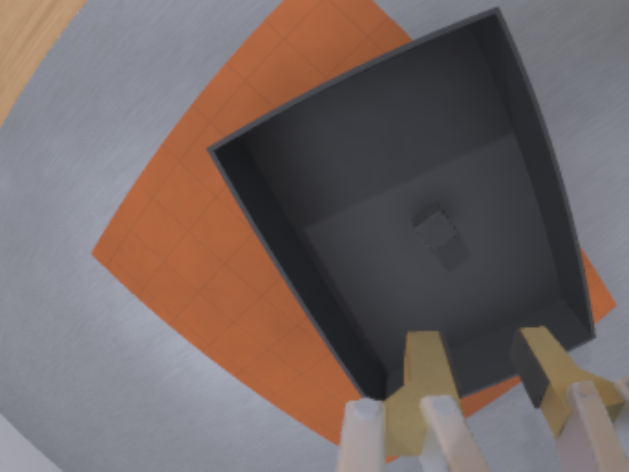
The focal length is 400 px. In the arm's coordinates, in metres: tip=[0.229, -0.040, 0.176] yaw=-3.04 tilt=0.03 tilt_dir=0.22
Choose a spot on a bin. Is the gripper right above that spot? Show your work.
Bin: pixel (399, 161)
Where the gripper would land: (413, 188)
Offset right in the picture ≈ -0.009 m
Offset up in the picture ≈ 0.016 m
Picture right, in the arm's axes = (cos(yaw), sin(yaw)) = (cos(-3.04), sin(-3.04)) = (-0.995, -0.101)
Picture up, in the arm's axes = (-sin(yaw), cos(yaw)) = (0.101, -0.995)
Move = offset right × picture right + offset up × picture up = -0.009 × (-0.995, -0.101) + 0.016 × (0.101, -0.995) = (0.011, -0.015) m
Goal = tip + move = (0.229, -0.040) + (0.011, -0.015) = (0.240, -0.055) m
Distance to move = √(0.011² + (-0.015)²) = 0.019 m
Lined up (within 0.02 m)? 0.019 < 0.02, so yes
